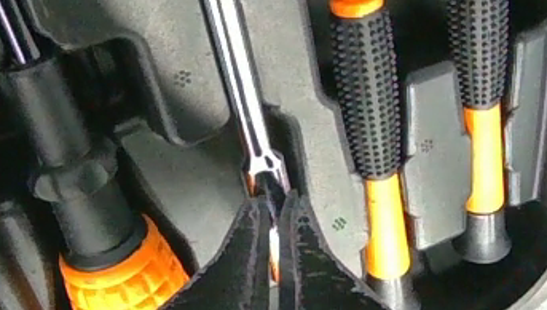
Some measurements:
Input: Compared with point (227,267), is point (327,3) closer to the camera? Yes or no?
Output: no
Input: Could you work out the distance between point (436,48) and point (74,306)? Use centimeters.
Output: 10.0 cm
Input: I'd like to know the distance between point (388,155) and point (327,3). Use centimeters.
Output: 4.0 cm
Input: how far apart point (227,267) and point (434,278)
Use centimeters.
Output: 11.5 cm
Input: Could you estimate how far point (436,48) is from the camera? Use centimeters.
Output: 16.3 cm
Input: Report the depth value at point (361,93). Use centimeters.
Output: 15.2 cm
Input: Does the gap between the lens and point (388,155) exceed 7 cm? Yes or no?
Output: yes
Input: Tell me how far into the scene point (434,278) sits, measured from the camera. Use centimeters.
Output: 20.1 cm
